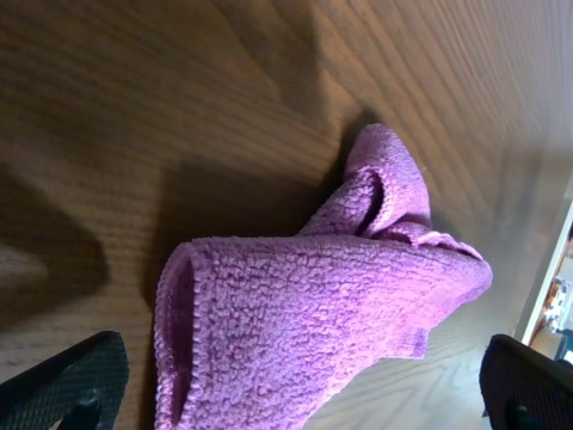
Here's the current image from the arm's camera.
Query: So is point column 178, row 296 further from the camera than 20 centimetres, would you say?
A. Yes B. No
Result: B
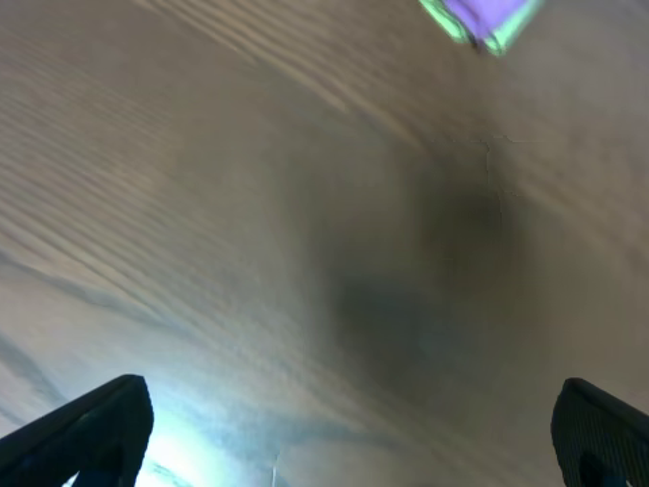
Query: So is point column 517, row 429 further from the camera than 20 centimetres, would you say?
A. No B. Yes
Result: B
